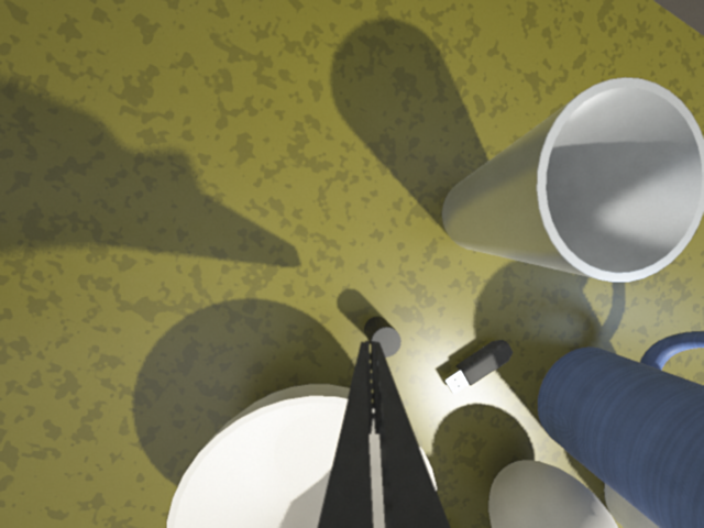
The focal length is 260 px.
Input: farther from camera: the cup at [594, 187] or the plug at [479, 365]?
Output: plug
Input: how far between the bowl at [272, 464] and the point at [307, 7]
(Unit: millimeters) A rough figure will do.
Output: 277
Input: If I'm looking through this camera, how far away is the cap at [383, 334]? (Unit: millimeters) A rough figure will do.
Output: 145
